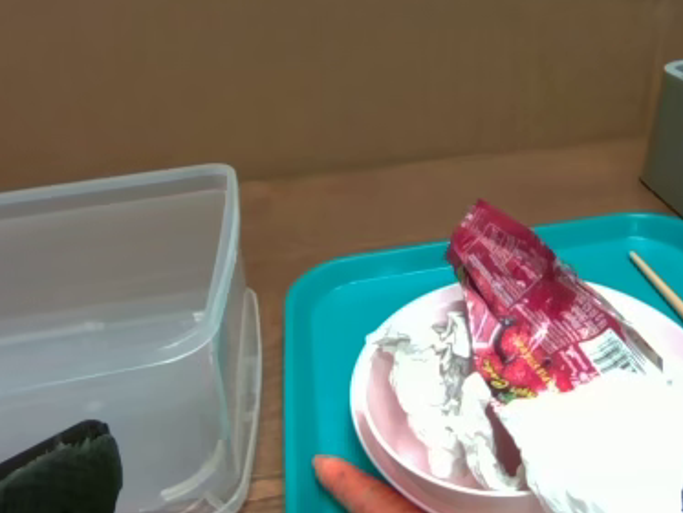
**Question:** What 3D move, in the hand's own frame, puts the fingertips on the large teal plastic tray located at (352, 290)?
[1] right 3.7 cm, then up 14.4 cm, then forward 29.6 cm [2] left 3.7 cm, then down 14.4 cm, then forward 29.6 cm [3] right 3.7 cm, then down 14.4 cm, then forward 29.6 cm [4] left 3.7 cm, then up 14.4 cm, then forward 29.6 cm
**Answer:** [2] left 3.7 cm, then down 14.4 cm, then forward 29.6 cm

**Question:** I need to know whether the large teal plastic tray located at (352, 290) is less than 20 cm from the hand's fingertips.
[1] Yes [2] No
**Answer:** [2] No

